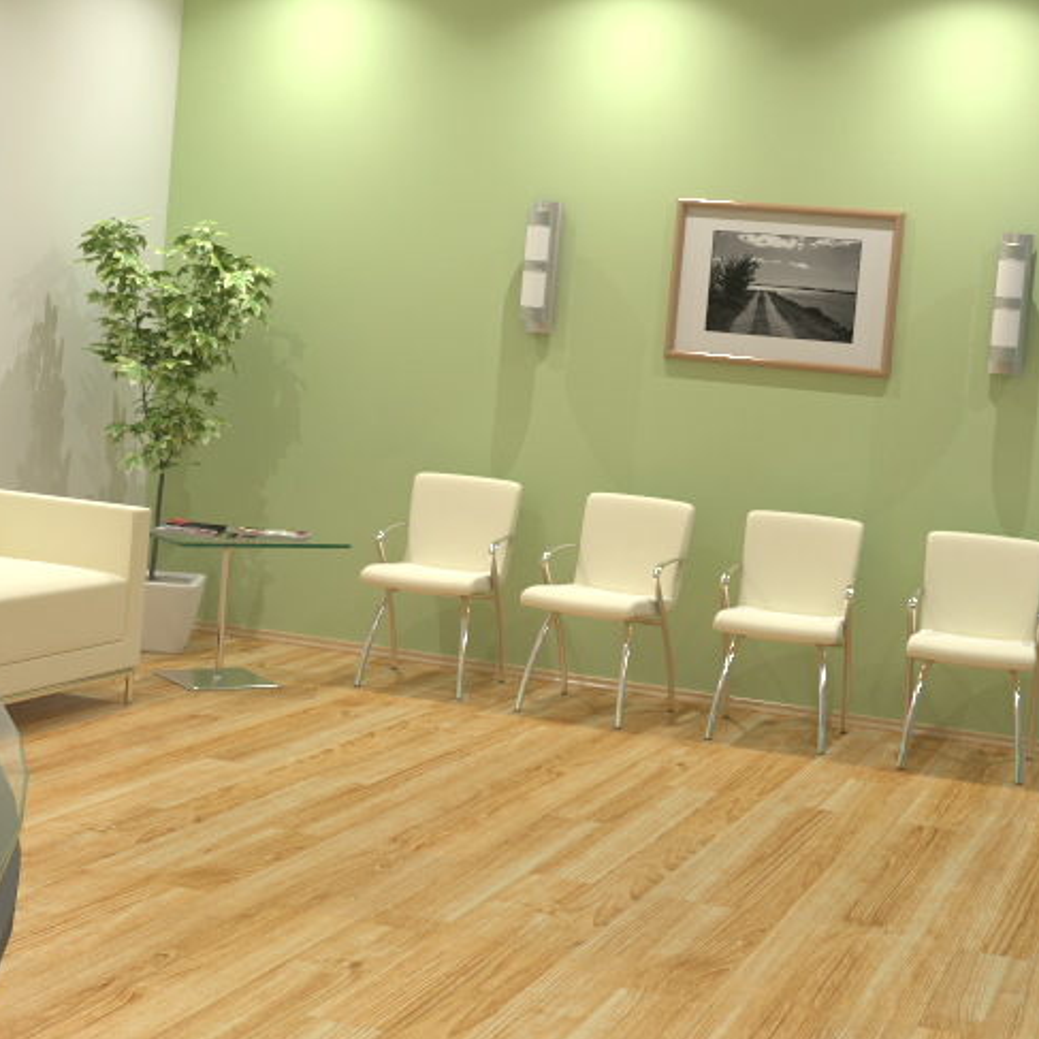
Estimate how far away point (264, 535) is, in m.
7.718
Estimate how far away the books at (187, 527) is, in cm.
764.0
